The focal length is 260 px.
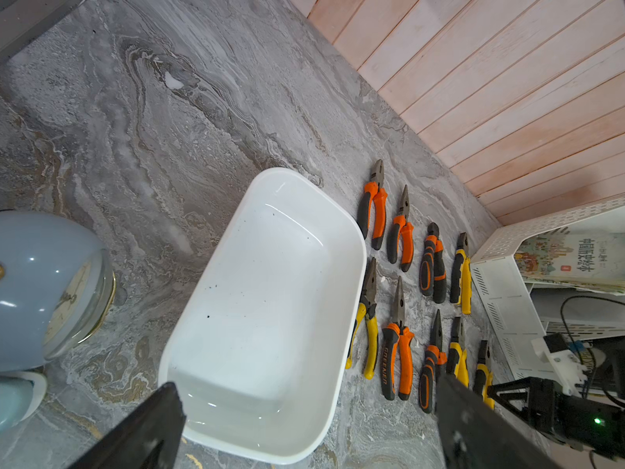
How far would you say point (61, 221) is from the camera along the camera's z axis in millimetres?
160

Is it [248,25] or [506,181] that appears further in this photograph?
[506,181]

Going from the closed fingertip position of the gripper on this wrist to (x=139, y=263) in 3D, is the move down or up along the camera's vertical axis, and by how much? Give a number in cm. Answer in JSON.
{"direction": "up", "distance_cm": 2.7}

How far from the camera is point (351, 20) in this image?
1.624ft

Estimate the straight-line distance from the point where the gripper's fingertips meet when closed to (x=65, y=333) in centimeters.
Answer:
17.5

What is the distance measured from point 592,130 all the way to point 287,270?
690 mm

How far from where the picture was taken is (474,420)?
0.072m

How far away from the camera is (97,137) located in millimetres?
250

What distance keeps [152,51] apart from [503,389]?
2.249 ft

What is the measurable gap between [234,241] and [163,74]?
0.650ft

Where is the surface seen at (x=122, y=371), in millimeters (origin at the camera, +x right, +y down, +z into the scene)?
(-159, 107, 215)

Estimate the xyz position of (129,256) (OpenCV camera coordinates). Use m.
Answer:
(-0.169, 0.019, 0.239)

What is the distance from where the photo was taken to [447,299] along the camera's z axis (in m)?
0.511

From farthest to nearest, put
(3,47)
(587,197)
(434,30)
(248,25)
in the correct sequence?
(587,197) > (434,30) > (248,25) > (3,47)

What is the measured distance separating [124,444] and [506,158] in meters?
0.806

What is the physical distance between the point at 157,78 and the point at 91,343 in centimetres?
26.3

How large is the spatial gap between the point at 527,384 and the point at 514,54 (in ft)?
1.732

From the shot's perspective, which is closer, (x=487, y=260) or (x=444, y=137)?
(x=487, y=260)

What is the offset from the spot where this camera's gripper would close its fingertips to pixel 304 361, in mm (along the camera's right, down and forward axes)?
(-8, 85, 207)

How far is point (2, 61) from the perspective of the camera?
0.738ft

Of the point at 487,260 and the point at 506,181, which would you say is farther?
the point at 506,181

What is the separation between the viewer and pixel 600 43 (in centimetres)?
44.4

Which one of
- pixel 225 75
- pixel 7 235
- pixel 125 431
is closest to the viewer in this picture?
pixel 125 431

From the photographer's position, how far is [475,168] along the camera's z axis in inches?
26.87

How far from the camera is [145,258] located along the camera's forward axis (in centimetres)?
24.6

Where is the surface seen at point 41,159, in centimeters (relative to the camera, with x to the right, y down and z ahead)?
(-23.2, -6.0, 22.2)

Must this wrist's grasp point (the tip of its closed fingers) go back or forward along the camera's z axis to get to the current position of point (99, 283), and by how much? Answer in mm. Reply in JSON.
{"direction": "forward", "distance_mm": 98}
